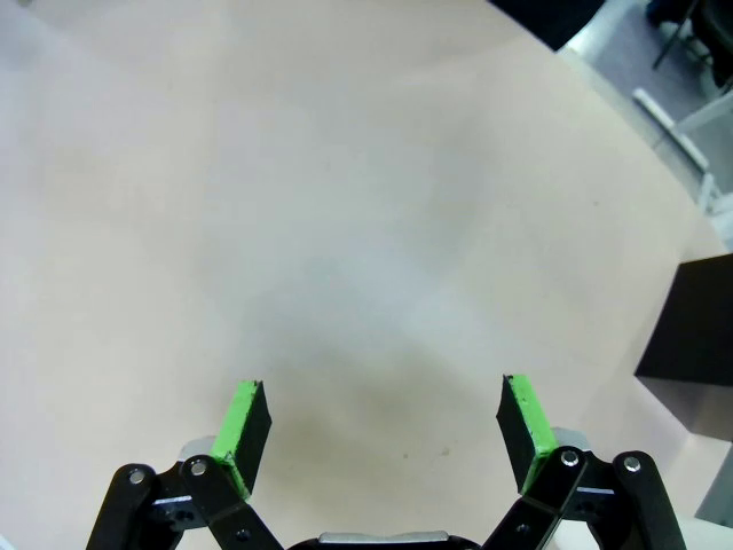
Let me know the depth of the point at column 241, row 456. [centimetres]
10.2

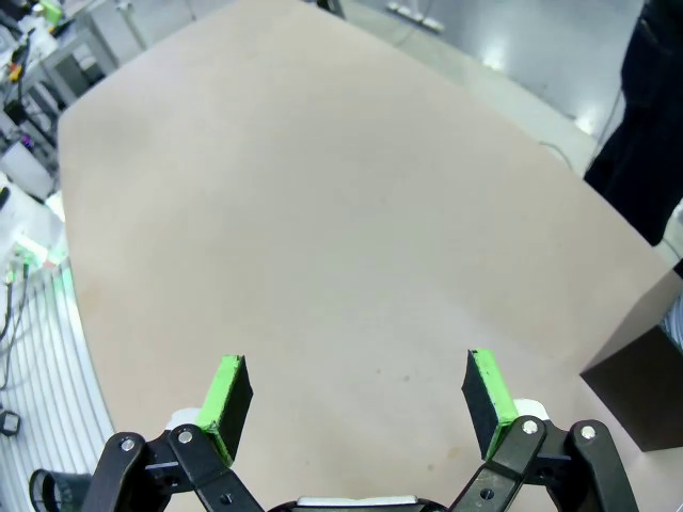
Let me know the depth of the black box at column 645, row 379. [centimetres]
21.3

